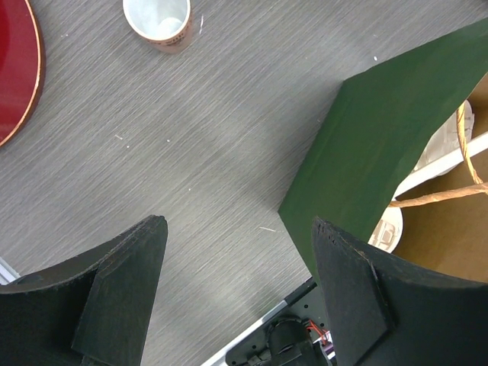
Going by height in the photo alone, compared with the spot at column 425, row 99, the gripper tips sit lower.
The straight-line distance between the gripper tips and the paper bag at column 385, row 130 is 0.134 metres.
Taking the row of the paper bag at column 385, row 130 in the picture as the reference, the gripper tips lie below it.
